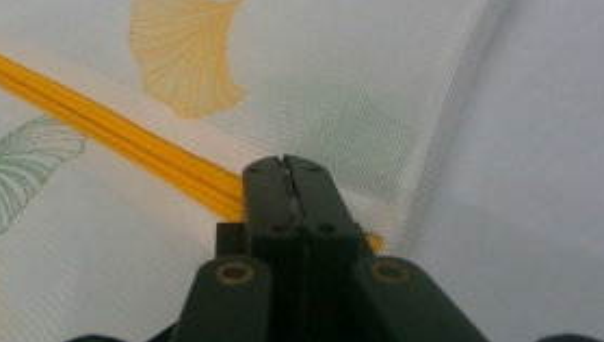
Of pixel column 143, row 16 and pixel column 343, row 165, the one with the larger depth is pixel column 143, row 16.
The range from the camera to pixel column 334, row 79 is 0.107 meters.
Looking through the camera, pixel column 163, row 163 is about 0.112 meters away.
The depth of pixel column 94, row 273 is 0.102 meters.
